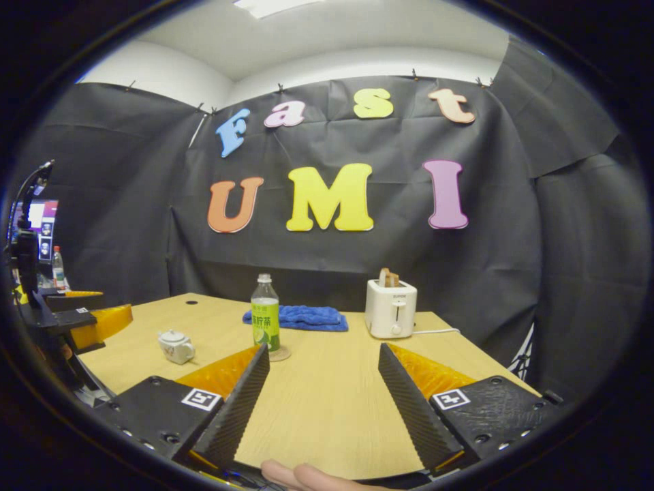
**Question:** Estimate the camera's range to point <329, 376>. Reply in plain English.
**Answer:** About 14.2 inches.

**Question:** Estimate the camera's range to point <150, 174>. Reply in plain English.
**Answer:** About 36.9 inches.

**Question:** Estimate the camera's range to point <211, 103>. Reply in plain English.
**Answer:** About 50.5 inches.

**Question:** Estimate the camera's range to point <351, 366>. Reply in plain English.
**Answer:** About 15.9 inches.

**Question:** Estimate the camera's range to point <167, 204>. Reply in plain English.
**Answer:** About 41.7 inches.

**Question:** Estimate the camera's range to point <184, 263>. Reply in plain English.
**Answer:** About 40.9 inches.

